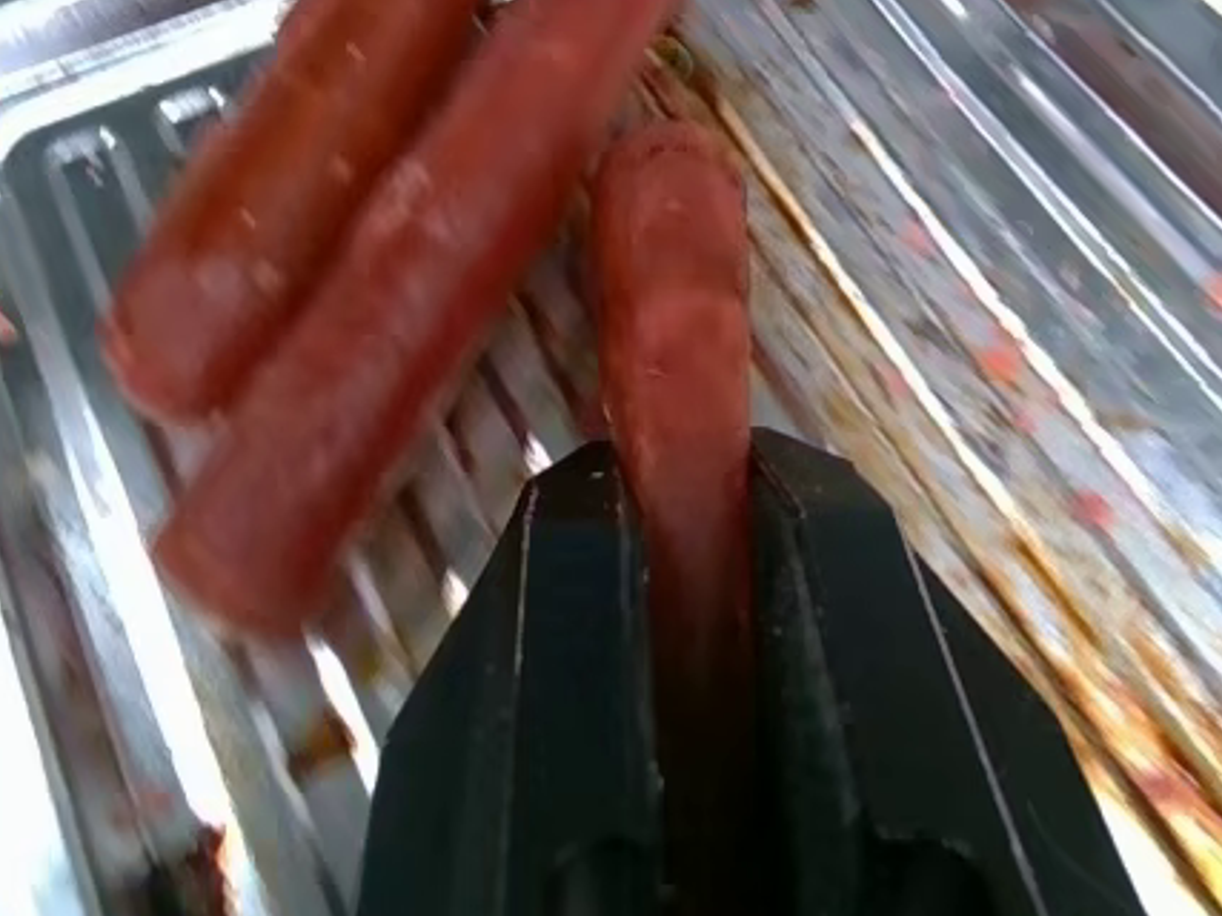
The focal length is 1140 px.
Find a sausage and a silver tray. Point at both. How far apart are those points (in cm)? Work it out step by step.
Sausage: pixel (253, 221), depth ~ 10.0 cm
Silver tray: pixel (1194, 402), depth ~ 11.0 cm
Offset in the image plane ~ 9.0 cm
Depth offset = 11.0 - 10.0 = 1.0 cm
Straight-line distance = sqrt(offset in the image plane**2 + depth offset**2) = sqrt(9.0**2 + 1.0**2) = 9.1 cm
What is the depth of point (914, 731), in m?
0.06
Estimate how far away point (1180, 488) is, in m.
0.11
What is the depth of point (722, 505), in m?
0.09
